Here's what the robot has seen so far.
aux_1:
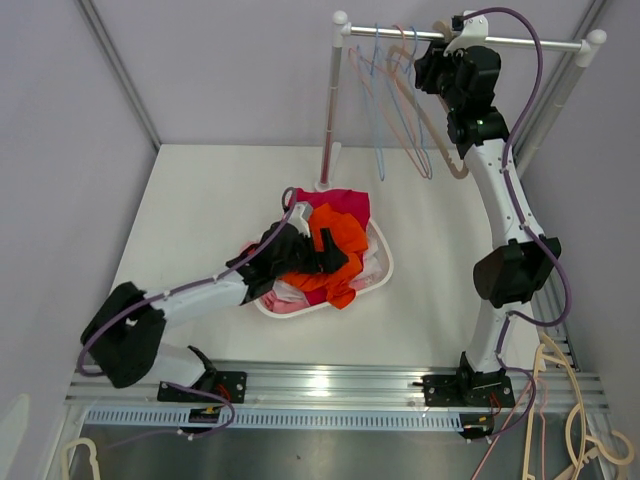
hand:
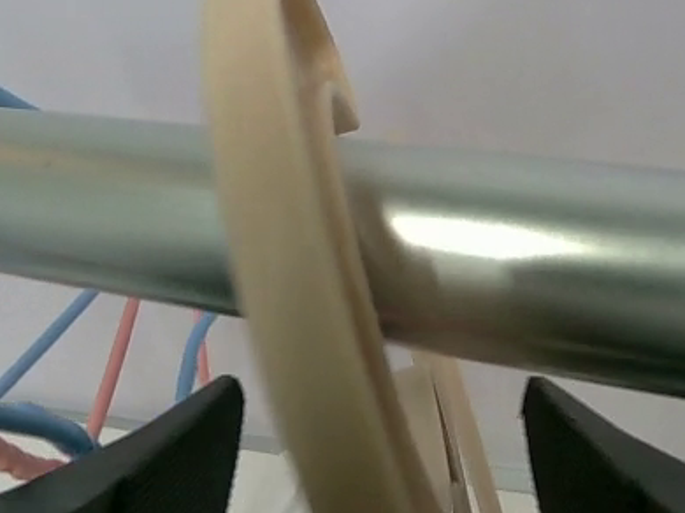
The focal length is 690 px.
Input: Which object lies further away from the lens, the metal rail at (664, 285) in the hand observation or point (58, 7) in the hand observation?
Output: point (58, 7) in the hand observation
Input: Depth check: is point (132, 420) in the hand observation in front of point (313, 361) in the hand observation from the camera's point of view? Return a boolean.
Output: false
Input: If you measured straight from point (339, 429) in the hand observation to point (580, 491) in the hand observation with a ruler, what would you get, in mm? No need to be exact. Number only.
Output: 55
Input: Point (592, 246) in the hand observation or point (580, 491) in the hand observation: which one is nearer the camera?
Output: point (592, 246) in the hand observation
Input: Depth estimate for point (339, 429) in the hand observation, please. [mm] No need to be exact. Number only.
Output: 73
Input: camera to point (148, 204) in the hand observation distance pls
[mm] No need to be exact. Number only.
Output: 101
